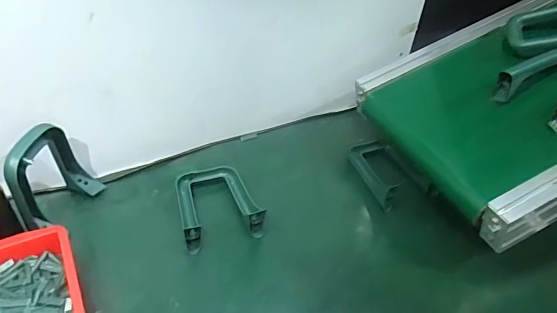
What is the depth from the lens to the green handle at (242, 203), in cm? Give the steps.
Opposite edges: (182, 228), (266, 210)
True span parallel to the image plane ≈ 14.1 cm
Apparent span = √((266 − 182)² + (228 − 210)²) = 86 px
Focal length ≈ 420 px
Distance = focal length × true span / apparent span = 420 × 14.1 / 86 = 68.9 cm
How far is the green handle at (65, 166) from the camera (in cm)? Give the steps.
Opposite edges: (47, 123), (91, 196)
True span parallel to the image plane ≈ 12.7 cm
Apparent span = √((91 − 47)² + (196 − 123)²) = 85 px
Distance = focal length × true span / apparent span = 420 × 12.7 / 85 = 62.8 cm
